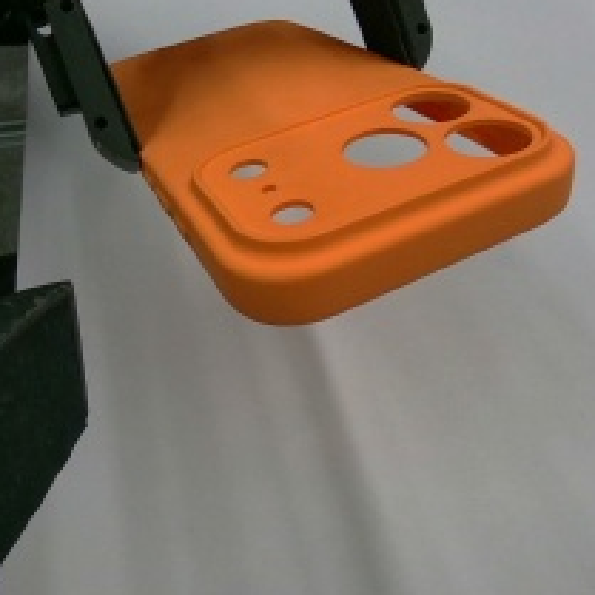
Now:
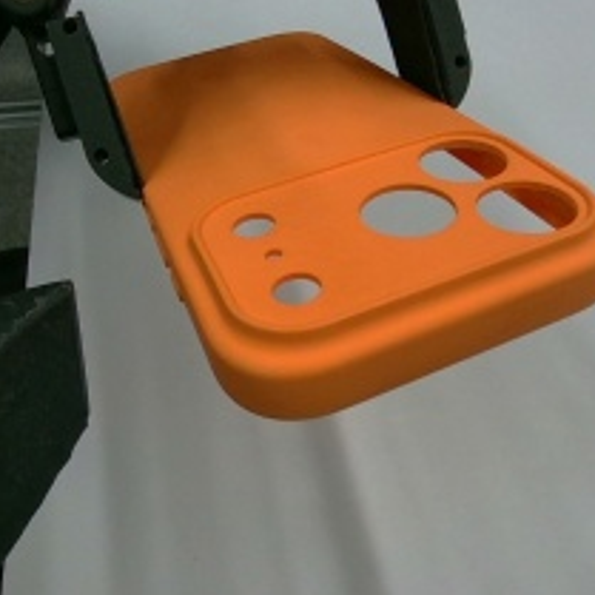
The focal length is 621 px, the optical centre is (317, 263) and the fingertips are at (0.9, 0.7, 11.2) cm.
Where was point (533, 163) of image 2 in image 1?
[493, 105]
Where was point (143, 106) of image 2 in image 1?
[135, 86]
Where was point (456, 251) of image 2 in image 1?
[431, 174]
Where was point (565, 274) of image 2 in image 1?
[527, 186]
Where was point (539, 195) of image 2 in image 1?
[499, 131]
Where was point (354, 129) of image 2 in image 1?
[329, 90]
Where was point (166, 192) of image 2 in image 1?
[164, 151]
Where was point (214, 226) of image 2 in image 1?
[212, 172]
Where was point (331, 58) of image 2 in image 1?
[303, 38]
